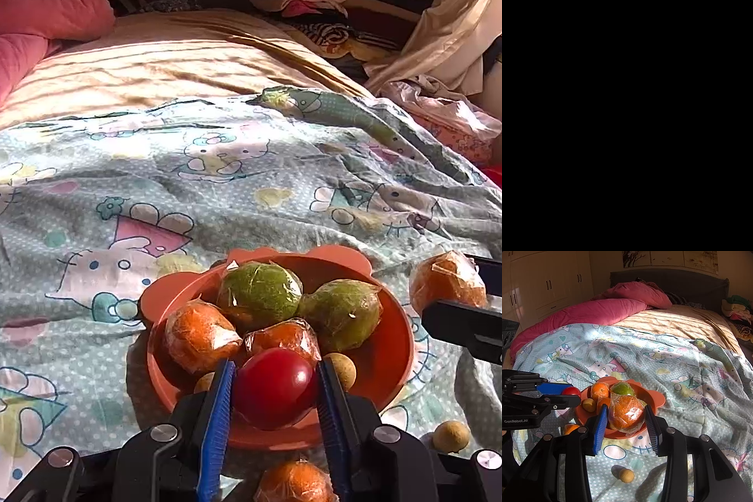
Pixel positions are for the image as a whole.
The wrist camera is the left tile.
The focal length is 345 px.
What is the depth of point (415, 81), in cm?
125.2
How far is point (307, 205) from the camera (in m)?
0.302
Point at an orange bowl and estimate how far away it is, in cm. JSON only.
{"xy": [391, 361], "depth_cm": 19.6}
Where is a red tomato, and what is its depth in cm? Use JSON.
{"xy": [273, 388], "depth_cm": 10.7}
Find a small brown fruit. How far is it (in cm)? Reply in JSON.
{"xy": [451, 437], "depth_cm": 17.8}
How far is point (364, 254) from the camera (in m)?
0.253
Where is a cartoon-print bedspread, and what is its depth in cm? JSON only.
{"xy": [22, 266], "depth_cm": 19.8}
